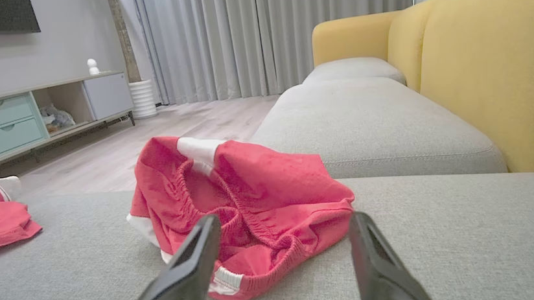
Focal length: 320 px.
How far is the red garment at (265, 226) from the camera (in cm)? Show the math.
Physical size: about 19.6 cm
Opposite edges: (132, 204), (339, 239)
Size in pixels = sqrt((339 - 132)^2 + (239 - 204)^2) = 210 px
Distance = focal length * physical size / size in pixels = 320 * 19.6 / 210 = 29.9 cm
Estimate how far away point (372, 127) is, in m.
0.702
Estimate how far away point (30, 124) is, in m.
2.035
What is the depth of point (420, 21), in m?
1.457
